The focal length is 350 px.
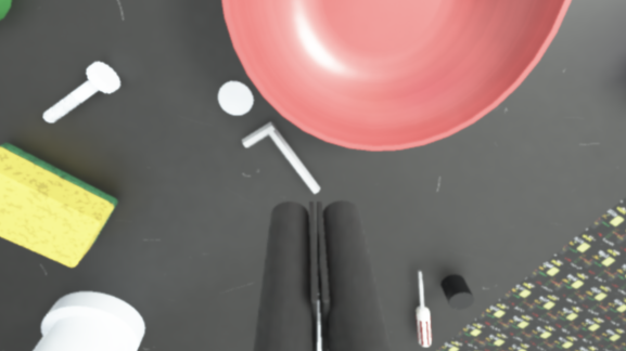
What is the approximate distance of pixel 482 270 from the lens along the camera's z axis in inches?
12.87

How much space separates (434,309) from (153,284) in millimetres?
276

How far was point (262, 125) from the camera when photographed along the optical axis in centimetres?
25.0

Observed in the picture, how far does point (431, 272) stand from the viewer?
32.7cm

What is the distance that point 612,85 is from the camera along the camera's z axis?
24.0cm

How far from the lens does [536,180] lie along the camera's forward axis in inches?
10.94

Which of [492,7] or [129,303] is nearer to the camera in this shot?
[492,7]

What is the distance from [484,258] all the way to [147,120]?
0.31 m

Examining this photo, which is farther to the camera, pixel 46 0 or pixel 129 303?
pixel 129 303

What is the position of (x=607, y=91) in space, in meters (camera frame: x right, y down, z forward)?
(0.203, -0.058, 0.242)

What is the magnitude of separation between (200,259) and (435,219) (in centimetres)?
21.0

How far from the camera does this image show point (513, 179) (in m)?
0.28

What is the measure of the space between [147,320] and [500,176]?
35.8cm

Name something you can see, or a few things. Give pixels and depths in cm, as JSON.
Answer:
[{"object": "screwdriver", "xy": [422, 317], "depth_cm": 34.1}, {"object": "coin", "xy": [235, 98], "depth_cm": 23.7}, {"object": "bowl", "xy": [391, 48], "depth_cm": 22.1}, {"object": "cap", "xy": [457, 291], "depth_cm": 31.2}, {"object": "sponge", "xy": [34, 204], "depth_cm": 24.2}, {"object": "hex key", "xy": [285, 152], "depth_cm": 25.4}]

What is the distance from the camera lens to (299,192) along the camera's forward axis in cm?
27.9

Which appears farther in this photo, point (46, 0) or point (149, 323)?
point (149, 323)

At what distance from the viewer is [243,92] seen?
9.26 inches

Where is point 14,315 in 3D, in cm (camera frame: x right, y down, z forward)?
(-30.1, 14.1, 34.8)
